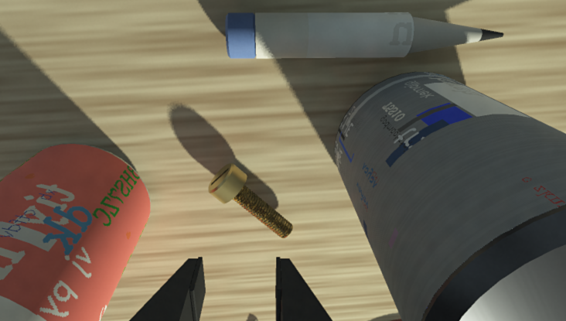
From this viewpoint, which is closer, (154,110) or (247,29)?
(247,29)

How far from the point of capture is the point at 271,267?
212 mm

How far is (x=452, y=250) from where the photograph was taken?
7.6 centimetres

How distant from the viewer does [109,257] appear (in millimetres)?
132

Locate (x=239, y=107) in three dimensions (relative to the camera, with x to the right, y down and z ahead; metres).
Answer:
(-0.021, -0.026, 0.162)

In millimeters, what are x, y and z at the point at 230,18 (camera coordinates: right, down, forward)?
(-21, -56, 130)

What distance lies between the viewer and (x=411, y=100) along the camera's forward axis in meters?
0.129

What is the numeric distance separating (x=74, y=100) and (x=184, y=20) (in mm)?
66

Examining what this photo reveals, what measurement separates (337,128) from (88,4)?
0.125 meters

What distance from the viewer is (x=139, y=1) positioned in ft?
0.453

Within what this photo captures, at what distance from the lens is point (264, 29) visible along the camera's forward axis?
0.130m

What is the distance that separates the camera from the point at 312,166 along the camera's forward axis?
18.0 cm

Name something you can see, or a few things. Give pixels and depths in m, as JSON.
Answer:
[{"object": "can", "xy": [45, 245], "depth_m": 0.110}, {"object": "marker", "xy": [341, 35], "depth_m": 0.132}, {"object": "bolt", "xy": [234, 189], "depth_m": 0.163}]

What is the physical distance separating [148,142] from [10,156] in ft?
0.231

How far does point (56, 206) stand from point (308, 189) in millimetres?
117

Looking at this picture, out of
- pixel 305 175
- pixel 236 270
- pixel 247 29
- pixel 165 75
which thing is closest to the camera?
pixel 247 29

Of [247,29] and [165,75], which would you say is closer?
[247,29]

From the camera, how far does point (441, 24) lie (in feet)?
0.454
